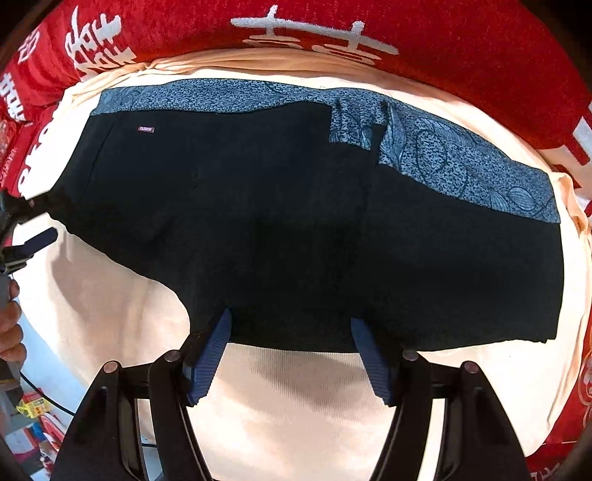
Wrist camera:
Question: Find the cream cloth. Give the pixel, then the depth in cm.
Answer: (296, 407), 13.5 centimeters

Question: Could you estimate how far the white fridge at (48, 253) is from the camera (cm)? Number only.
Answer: no white fridge in view

Question: How far into the scene is the black pants at (281, 221), counting from the camera (cm)? Number only.
Answer: 14.7

